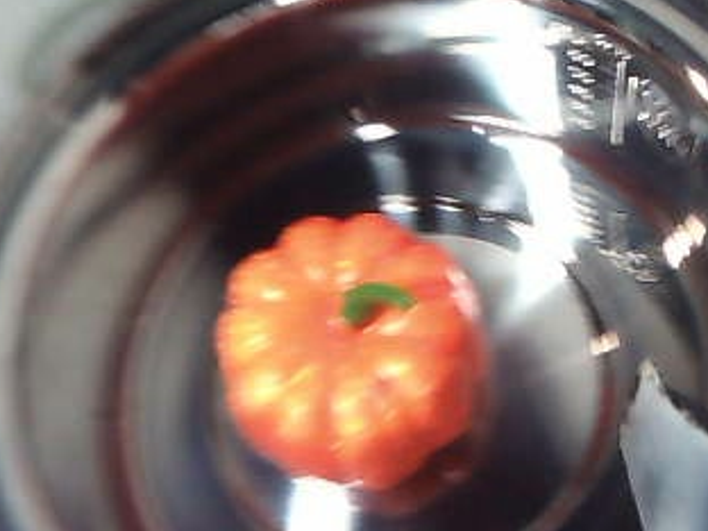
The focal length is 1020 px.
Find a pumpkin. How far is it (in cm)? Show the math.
Position in the image: (350, 341)
Edges: (216, 352), (486, 352)
Apparent span = 486 - 216 = 270 px
Actual span ≈ 7.9 cm
Distance from the camera = focal length * actual span / apparent span = 1020 * 7.9 / 270 = 29.8 cm
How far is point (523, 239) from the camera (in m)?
0.365
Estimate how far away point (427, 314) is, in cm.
28.6
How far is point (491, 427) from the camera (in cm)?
34.4
